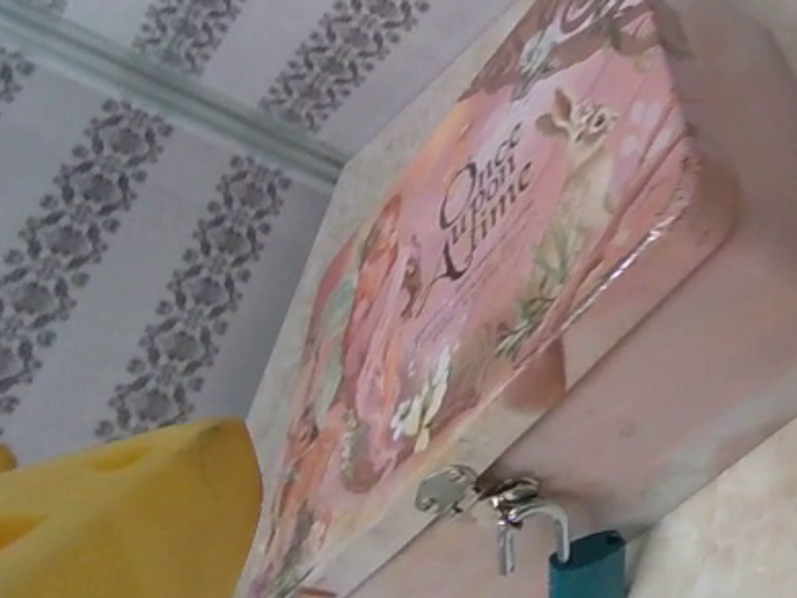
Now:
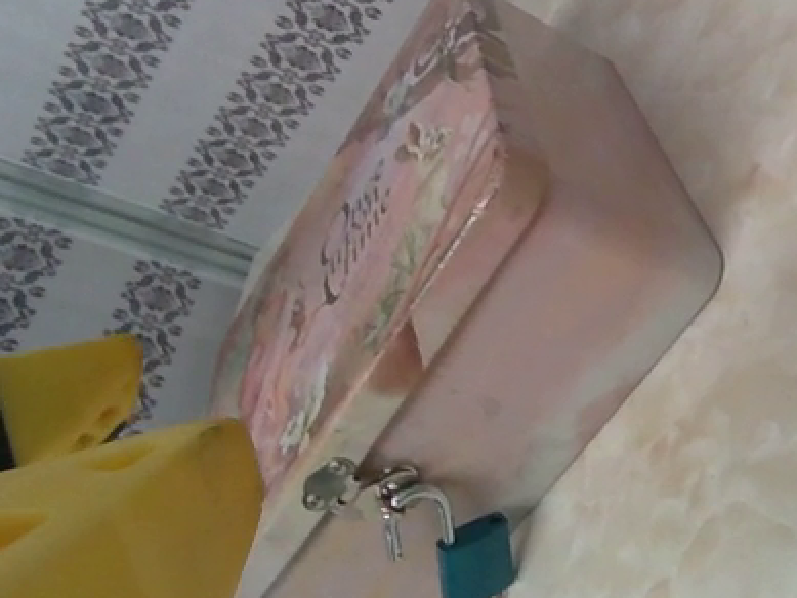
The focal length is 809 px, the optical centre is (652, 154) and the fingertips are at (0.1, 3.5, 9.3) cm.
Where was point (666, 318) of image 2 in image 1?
out of view
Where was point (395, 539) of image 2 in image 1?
[508, 551]
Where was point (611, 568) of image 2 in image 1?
out of view
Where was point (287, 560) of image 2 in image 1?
[393, 552]
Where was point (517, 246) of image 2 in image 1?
[695, 272]
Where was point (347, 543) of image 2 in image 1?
[453, 543]
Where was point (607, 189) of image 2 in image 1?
[794, 208]
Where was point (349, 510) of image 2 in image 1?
[462, 517]
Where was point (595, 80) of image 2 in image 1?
[761, 60]
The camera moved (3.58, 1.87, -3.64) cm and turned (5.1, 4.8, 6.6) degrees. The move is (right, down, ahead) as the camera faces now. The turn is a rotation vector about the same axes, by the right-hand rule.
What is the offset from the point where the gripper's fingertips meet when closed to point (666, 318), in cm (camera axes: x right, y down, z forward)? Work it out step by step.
In image 1: out of view, so can't triangulate
Depth by eye ≈ 25.7 cm
Right of the camera = (x - centre x) · depth / focal length = (666 - 652) · 25.7 / 809 = 0.4 cm
Down from the camera = (y - centre y) · depth / focal length = (318 - 154) · 25.7 / 809 = 5.2 cm
Offset = (right, down, depth) - fingertips = (0.4, 5.2, 25.7) - (0.1, 3.5, 9.3) = (0.3, 1.7, 16.4) cm
Between the fingers? no
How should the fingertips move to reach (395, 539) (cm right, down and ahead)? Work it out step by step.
In image 1: (508, 551)
Lens distortion: small
With the camera's turn undone = (508, 551) rotated by (-5.1, -4.8, -6.6) degrees = (482, 672)
Disparity in y = 672 - 539 = 133 px
Pixels from centre = 672 - 154 = 518 px
Depth = (focal length · move down - pixels from centre · move ahead) / disparity = (809 · 1.87 - 518 · (-3.64)) / 133 = (1512.83 - (-1885.52)) / 133 = 3398.35 / 133 = 25.6 cm
Right of the camera = (x - centre x) · depth / focal length = (395 - 652) · 25.6 / 809 = -8.1 cm
Down from the camera = (y - centre y) · depth / focal length = (539 - 154) · 25.6 / 809 = 12.2 cm
Offset = (right, down, depth) - fingertips = (-8.1, 12.2, 25.6) - (0.1, 3.5, 9.3) = (-8.2, 8.7, 16.3) cm
Between the fingers? no
